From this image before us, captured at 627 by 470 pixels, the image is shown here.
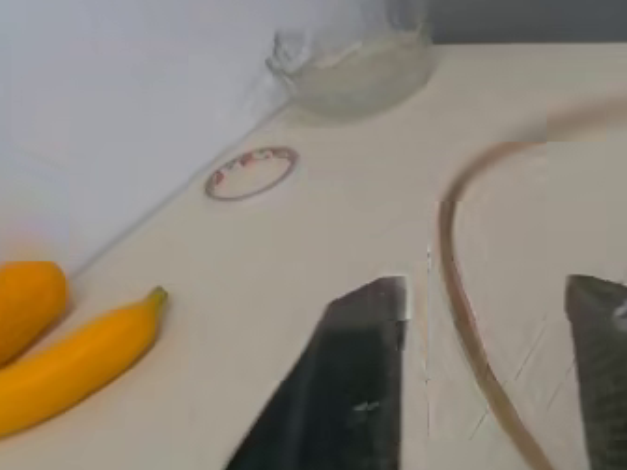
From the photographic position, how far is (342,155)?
63.0 centimetres

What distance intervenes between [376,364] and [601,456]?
29 mm

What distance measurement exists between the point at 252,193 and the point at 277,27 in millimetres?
200

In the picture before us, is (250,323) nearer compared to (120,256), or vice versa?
(250,323)

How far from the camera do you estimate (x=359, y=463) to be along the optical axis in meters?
0.065

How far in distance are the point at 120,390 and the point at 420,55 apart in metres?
0.413

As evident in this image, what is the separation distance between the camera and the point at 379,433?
69 mm

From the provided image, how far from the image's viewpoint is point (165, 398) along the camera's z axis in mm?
443

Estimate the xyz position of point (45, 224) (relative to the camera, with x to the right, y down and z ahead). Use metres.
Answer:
(-0.200, -0.008, 0.592)

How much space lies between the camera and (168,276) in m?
0.559

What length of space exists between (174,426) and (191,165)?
1.035ft

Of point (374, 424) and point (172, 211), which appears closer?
point (374, 424)

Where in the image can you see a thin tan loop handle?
(478, 360)

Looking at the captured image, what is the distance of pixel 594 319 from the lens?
0.081 meters

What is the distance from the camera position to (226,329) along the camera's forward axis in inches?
18.74

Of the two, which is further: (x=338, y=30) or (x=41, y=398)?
(x=338, y=30)

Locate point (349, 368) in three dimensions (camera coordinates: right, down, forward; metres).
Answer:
(0.004, 0.014, 0.075)

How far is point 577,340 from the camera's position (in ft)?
0.290
